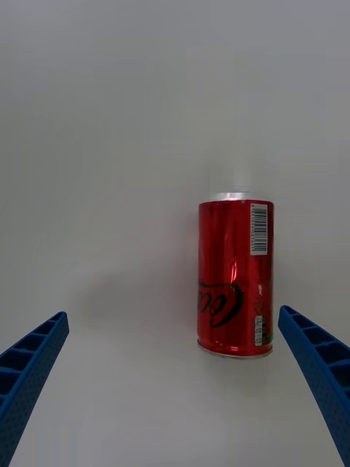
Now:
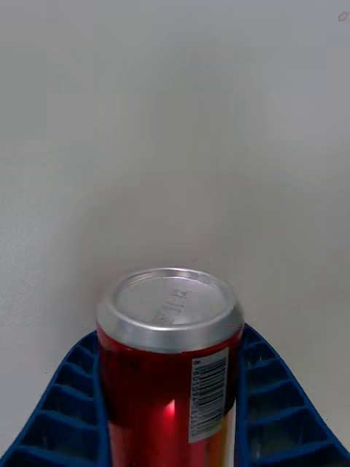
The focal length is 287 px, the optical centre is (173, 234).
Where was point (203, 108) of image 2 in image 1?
[259, 118]
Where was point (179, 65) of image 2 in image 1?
[247, 95]
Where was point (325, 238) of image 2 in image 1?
[337, 201]
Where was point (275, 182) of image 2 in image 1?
[302, 162]
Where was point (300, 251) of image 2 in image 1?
[321, 208]
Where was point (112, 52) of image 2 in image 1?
[213, 88]
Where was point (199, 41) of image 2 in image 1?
[257, 85]
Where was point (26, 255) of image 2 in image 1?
[160, 188]
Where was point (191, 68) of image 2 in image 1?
[253, 97]
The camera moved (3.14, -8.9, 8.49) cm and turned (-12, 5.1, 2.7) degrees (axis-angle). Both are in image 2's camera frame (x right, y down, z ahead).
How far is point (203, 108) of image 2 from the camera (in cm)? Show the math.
Same point in image 1: (259, 118)
Lens distortion: small
Without the rotation = (259, 118) rotated by (12, -5.1, -2.7) degrees = (233, 40)
Parallax in y = 40 - 108 = -68 px
Pixels from centre = 40 - 234 = -194 px
Depth = (focal length · move down - pixels from centre · move ahead) / parallax = (287 · (-8.9) - (-194) · 8.49) / (-68) = (-2554.3 - (-1647.06)) / (-68) = -907.24 / (-68) = 13.3 cm
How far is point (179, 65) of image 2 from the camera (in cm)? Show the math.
Same point in image 1: (247, 95)
Lens distortion: small
Without the rotation = (247, 95) rotated by (12, -5.1, -2.7) degrees = (220, 12)
Parallax in y = 12 - 65 = -53 px
Pixels from centre = 12 - 234 = -222 px
Depth = (focal length · move down - pixels from centre · move ahead) / parallax = (287 · (-8.9) - (-222) · 8.49) / (-53) = (-2554.3 - (-1884.78)) / (-53) = -669.52 / (-53) = 12.6 cm
